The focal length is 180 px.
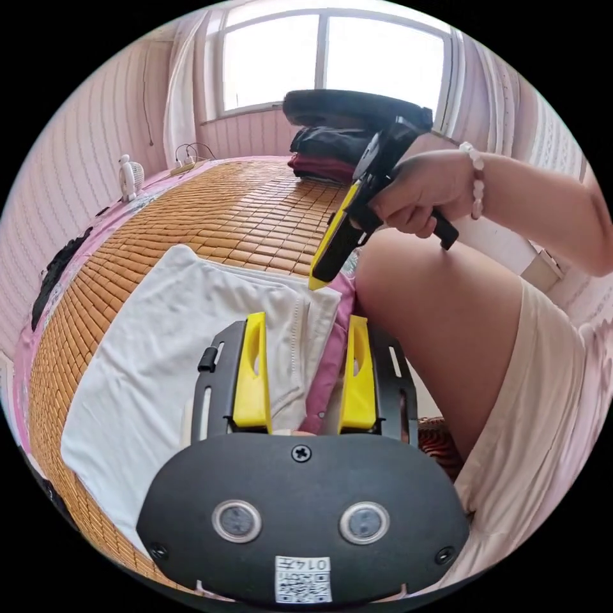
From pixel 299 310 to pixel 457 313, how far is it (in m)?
0.194

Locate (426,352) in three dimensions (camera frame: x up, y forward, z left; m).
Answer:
(-0.048, 0.189, -0.144)

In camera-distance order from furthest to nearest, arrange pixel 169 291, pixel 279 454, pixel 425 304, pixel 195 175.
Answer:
pixel 195 175 > pixel 169 291 > pixel 425 304 > pixel 279 454

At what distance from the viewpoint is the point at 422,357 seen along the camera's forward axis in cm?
19.6

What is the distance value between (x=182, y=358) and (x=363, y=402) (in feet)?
0.744

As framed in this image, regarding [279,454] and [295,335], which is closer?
[279,454]

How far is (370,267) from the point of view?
274 millimetres

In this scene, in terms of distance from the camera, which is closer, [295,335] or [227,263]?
[295,335]

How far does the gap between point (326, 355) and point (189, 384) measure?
0.180 metres

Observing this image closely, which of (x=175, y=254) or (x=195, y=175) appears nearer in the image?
(x=175, y=254)

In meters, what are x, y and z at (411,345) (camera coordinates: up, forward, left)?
(-0.043, 0.211, -0.135)

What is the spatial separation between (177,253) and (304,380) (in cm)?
34.8

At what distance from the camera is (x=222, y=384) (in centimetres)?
7.1

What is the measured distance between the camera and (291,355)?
0.689 feet

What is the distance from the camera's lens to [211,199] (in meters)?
0.489

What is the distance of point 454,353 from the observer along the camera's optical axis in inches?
6.05

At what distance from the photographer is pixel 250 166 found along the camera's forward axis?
73.8 centimetres

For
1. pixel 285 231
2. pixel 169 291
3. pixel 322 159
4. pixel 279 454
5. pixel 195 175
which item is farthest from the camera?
pixel 195 175

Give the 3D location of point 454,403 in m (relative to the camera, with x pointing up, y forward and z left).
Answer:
(-0.103, 0.150, -0.167)

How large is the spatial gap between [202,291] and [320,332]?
19.2 centimetres

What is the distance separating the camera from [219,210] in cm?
43.0

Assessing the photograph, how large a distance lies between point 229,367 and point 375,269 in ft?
0.818

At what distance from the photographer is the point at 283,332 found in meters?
0.223
